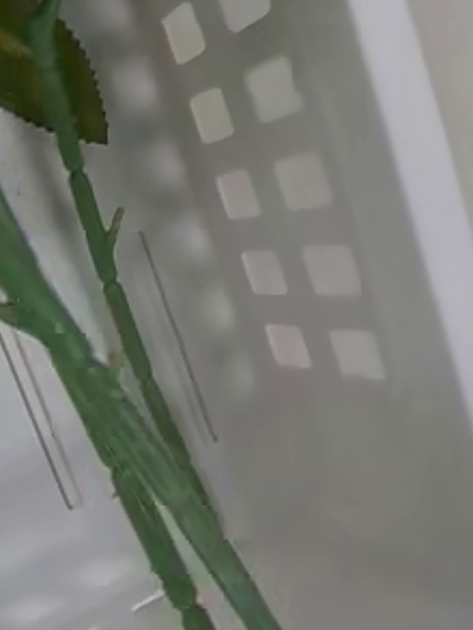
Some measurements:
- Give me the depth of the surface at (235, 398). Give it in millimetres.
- 289 millimetres
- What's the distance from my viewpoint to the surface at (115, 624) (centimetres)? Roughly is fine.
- 26 centimetres
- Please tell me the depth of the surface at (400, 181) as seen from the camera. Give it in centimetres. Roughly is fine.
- 19 centimetres
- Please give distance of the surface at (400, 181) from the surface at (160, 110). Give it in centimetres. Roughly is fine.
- 11 centimetres
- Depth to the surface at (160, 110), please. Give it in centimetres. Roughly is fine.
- 27 centimetres
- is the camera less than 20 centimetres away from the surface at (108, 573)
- No
